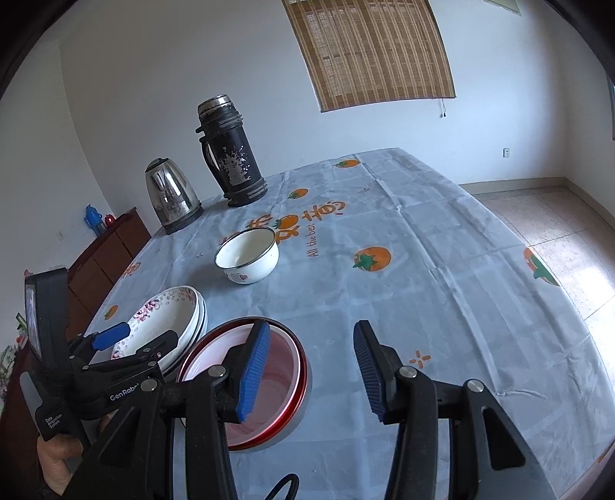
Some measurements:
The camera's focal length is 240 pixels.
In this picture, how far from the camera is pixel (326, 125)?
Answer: Approximately 162.6 centimeters.
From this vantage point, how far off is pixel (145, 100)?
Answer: Approximately 135.4 centimeters.
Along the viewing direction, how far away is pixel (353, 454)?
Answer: Approximately 14.8 centimeters.
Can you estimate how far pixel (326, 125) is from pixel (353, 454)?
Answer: Approximately 193.7 centimeters.
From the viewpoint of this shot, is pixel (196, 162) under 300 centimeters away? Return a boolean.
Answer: True
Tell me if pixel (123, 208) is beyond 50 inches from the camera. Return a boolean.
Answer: True
